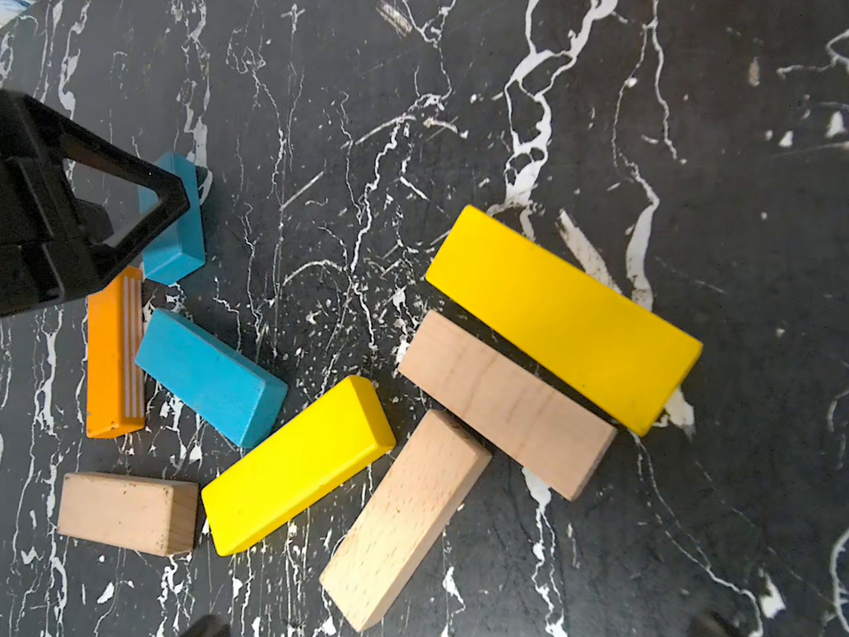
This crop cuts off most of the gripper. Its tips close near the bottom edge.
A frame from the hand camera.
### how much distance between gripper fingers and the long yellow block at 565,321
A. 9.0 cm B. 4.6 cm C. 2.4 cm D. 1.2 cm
A

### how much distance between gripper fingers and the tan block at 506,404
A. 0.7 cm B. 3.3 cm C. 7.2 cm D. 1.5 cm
C

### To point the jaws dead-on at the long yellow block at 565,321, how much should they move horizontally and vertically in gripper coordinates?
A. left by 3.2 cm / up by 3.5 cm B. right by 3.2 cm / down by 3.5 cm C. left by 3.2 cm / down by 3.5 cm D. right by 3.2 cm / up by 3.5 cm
D

